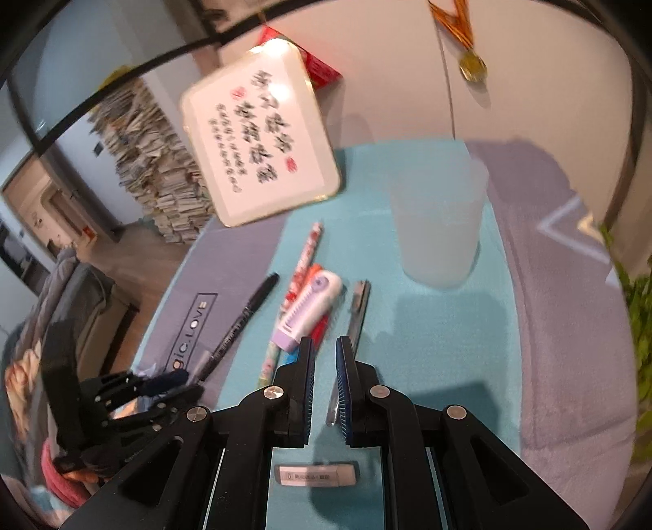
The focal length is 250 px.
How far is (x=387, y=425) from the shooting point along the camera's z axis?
0.204 ft

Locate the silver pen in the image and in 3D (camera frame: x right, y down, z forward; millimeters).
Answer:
(359, 314), at (29, 31, 207)

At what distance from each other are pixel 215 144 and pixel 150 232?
6.982ft

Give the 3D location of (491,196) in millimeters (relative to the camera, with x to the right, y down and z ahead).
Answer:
(198, -97, 237)

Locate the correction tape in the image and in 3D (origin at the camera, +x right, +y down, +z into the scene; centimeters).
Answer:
(310,310), at (-1.1, 2.6, 20.2)

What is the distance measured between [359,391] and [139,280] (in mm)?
1930

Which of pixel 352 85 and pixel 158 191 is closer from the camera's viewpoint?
pixel 352 85

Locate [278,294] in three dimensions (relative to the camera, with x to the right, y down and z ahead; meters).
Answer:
(-0.047, 0.018, 0.256)

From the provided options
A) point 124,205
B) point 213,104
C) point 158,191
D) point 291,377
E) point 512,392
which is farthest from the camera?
point 124,205

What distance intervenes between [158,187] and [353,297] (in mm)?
1313

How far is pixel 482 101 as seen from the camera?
1.178 feet

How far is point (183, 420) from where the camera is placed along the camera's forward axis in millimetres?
59

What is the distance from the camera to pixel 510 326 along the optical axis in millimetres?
158

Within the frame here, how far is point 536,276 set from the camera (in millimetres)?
169

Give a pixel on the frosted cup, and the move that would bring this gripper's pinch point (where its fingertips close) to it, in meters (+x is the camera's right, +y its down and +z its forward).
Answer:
[440,228], offset (0.074, -0.068, 0.017)

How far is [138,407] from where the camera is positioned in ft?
0.709

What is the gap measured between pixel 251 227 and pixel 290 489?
32.0 centimetres

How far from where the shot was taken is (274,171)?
31.0cm

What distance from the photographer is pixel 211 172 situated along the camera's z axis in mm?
318

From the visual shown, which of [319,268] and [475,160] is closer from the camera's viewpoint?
[319,268]

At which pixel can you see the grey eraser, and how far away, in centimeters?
(316,473), 13.5 centimeters
